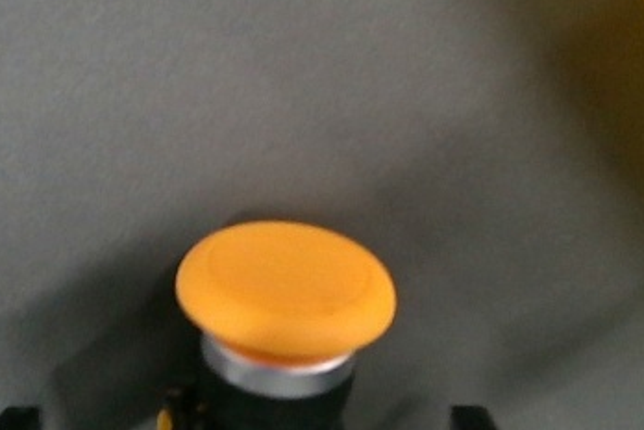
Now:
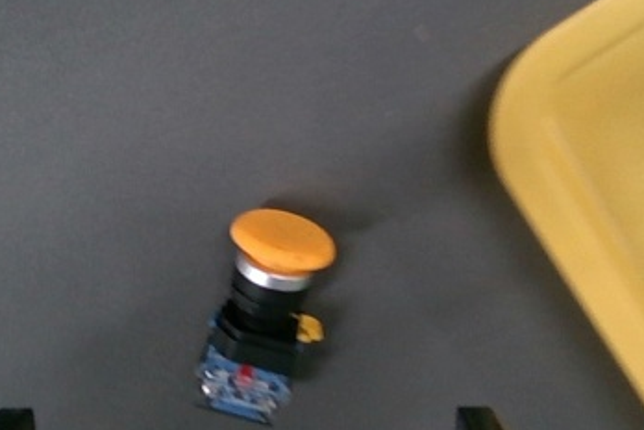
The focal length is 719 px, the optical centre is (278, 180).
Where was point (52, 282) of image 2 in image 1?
out of view
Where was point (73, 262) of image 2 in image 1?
out of view
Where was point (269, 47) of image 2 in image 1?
out of view
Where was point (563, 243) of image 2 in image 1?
out of view
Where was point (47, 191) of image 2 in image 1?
out of view
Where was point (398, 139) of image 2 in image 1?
out of view
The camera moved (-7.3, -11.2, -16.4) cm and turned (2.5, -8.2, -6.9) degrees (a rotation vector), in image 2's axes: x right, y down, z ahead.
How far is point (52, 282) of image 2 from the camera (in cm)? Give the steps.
Same point in image 1: out of view, so can't triangulate
Depth ≈ 28.9 cm
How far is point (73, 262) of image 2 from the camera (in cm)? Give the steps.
Same point in image 1: out of view, so can't triangulate
Depth ≈ 28.6 cm
